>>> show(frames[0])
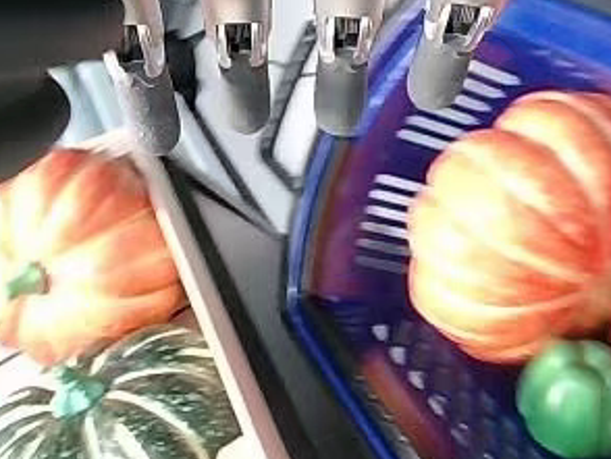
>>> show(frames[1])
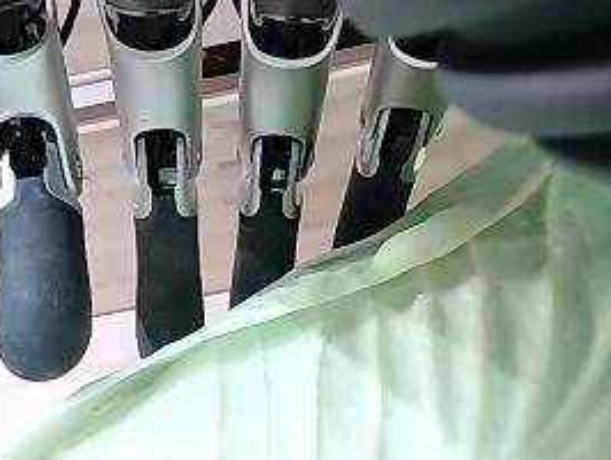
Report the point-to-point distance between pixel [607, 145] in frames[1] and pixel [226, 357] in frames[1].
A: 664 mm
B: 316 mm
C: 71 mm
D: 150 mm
C: 71 mm

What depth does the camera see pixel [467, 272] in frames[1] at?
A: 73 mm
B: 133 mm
B: 133 mm

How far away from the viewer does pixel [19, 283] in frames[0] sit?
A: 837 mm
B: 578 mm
B: 578 mm

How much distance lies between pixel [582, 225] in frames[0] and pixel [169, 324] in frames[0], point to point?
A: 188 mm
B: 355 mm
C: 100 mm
B: 355 mm

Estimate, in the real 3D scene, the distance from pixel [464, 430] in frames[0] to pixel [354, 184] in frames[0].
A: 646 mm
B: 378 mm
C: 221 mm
C: 221 mm

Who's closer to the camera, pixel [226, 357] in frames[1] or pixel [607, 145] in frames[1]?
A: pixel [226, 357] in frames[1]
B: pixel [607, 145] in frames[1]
B: pixel [607, 145] in frames[1]

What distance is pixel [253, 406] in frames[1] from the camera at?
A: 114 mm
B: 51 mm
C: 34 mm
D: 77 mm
A: 114 mm

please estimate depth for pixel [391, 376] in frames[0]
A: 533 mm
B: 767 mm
A: 533 mm

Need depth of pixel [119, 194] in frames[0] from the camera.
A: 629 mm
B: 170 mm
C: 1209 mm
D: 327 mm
A: 629 mm

